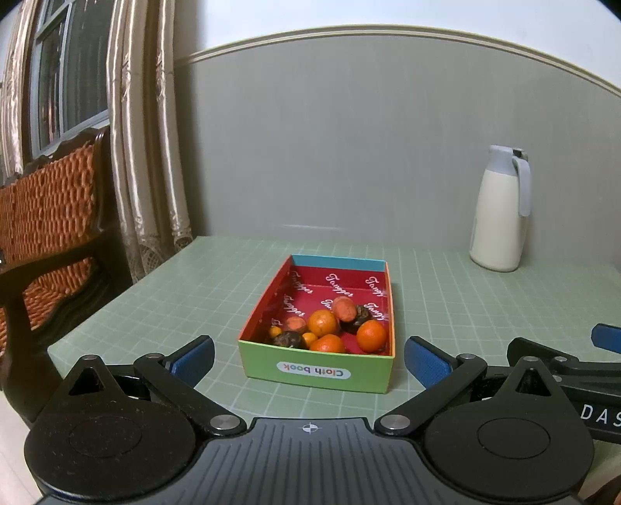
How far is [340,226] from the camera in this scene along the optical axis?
728 mm

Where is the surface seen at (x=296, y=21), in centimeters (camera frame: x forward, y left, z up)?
(54.3, 3.5, 62.8)

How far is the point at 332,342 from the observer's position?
322mm

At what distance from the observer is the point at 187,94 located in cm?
67.7

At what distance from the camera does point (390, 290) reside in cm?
38.6

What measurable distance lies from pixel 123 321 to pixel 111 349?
0.232 feet

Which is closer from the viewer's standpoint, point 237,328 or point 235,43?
point 237,328

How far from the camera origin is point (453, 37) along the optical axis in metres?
0.458

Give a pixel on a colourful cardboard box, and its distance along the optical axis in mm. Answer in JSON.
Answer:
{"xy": [314, 373], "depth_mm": 294}

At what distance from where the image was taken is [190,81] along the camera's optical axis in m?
0.659

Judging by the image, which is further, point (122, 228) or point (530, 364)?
point (122, 228)

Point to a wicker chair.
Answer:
(42,217)

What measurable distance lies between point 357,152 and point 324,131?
95 millimetres

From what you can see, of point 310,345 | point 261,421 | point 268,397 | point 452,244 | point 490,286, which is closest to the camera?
point 261,421

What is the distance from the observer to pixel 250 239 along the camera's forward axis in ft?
2.668

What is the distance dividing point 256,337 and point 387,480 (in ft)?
1.045

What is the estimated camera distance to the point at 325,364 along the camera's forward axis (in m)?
0.285

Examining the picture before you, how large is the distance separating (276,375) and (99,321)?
34.4cm

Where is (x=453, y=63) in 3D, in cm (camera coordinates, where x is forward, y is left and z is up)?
(48.9, -33.3, 47.5)
